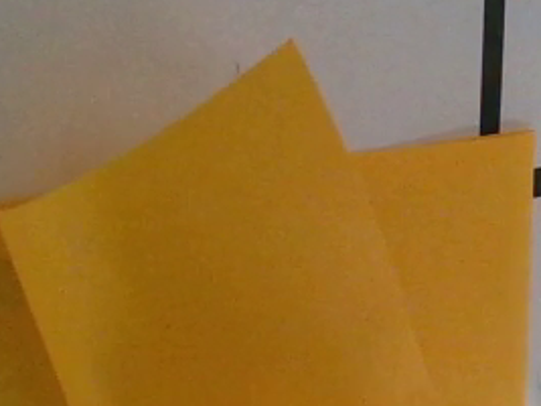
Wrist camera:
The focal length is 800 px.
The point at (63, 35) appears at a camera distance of 6.5 cm.
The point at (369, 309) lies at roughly 8.5 cm from the camera.
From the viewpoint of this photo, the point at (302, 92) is 7.7 cm away.
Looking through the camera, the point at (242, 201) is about 7.4 cm away.
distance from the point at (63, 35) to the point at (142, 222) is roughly 1.6 cm
